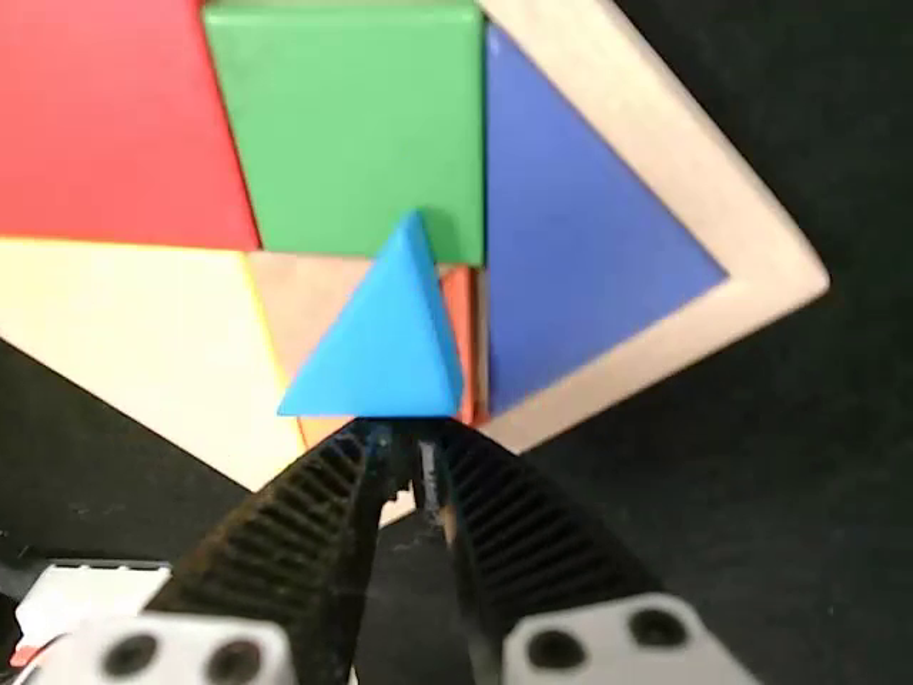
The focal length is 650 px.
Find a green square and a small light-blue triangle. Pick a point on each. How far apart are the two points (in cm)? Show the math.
Green square: pixel (353, 99), depth: about 8.9 cm
Small light-blue triangle: pixel (388, 360), depth: about 10.9 cm
Gap across the image: about 3.7 cm
Depth gap = 10.9 - 8.9 = 2.0 cm
Total distance = sqrt(gap across the image^2 + depth gap^2) = sqrt(3.7^2 + 2.0^2) = 4.2 cm
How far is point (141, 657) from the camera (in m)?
0.074
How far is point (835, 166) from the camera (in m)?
0.090
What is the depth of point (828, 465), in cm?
12.5
